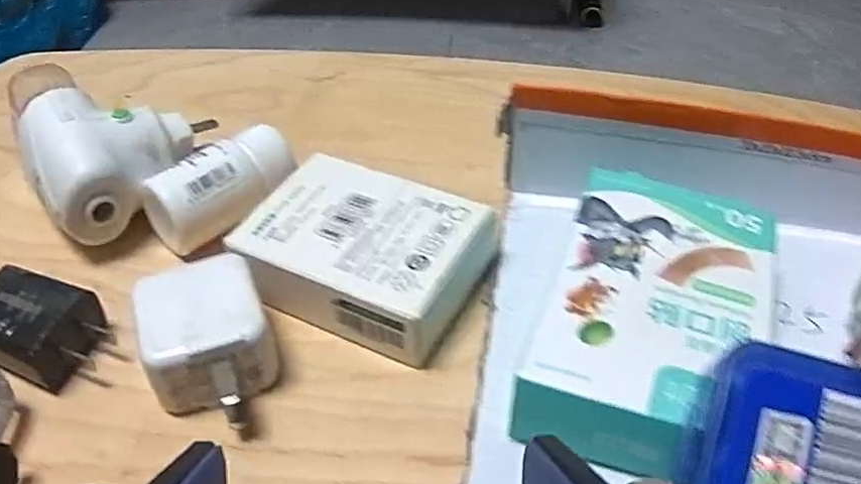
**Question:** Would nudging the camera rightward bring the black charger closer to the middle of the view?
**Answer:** no

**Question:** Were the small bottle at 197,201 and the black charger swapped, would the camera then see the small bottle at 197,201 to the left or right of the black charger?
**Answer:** left

